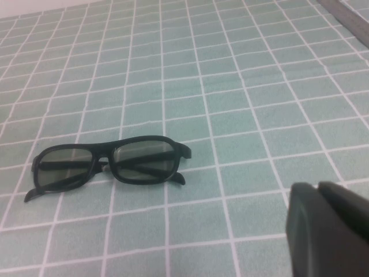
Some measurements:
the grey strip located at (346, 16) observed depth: 52.2 cm
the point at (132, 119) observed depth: 41.4 cm
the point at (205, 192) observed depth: 31.2 cm
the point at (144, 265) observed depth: 26.7 cm
